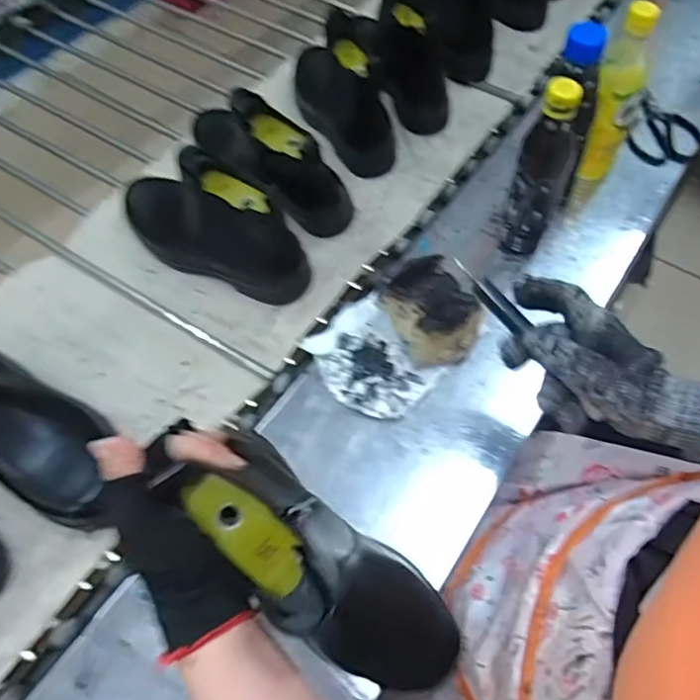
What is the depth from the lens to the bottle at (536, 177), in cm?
61.5
